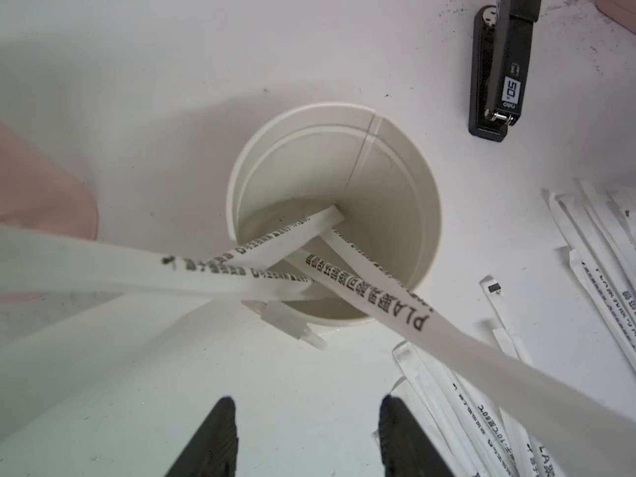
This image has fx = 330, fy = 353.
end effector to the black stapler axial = 0.26 m
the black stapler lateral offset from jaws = right by 0.16 m
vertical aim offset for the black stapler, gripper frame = up by 0.10 m
